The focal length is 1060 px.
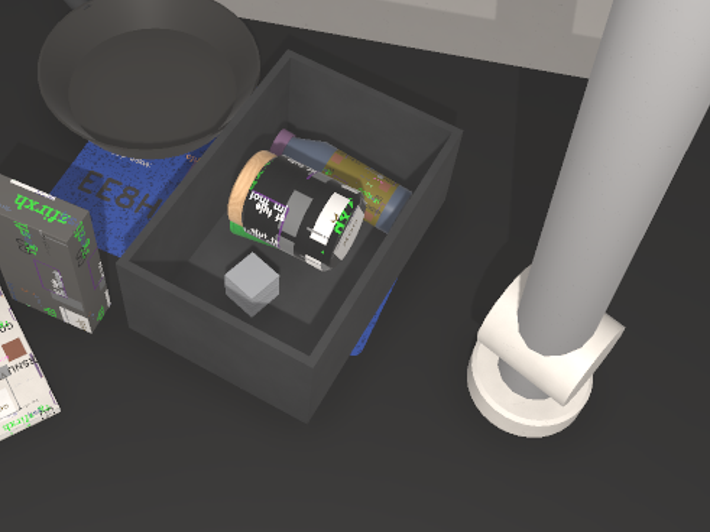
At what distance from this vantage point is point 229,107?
118.1 centimetres

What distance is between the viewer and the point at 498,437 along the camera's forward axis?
1.00m

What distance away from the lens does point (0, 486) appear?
943 millimetres

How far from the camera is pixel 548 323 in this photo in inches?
33.47

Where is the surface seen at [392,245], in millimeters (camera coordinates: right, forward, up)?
(34, 972, 19)

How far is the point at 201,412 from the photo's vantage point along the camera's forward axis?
3.263 feet

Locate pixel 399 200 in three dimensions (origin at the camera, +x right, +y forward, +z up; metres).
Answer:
(0.045, 1.052, 0.065)

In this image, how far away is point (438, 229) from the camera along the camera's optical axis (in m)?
1.12

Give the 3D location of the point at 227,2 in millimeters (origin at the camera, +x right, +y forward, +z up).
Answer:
(-273, 2262, 567)

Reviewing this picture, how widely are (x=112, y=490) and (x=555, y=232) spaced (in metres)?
0.47

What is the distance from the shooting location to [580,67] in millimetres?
2245

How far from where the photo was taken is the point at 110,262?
1.07m

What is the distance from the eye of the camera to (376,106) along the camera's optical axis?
1065 mm
